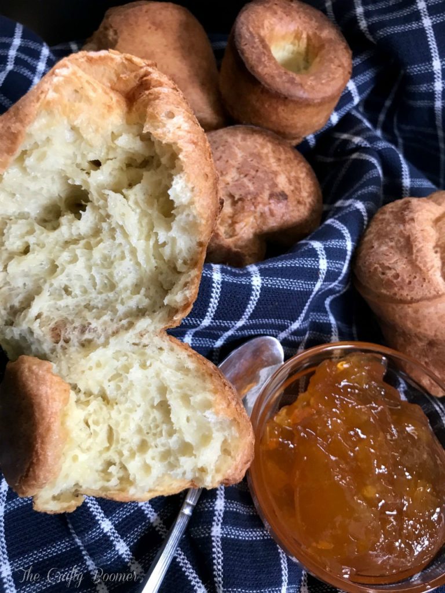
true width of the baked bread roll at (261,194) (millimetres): 60
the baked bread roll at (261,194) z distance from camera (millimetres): 360
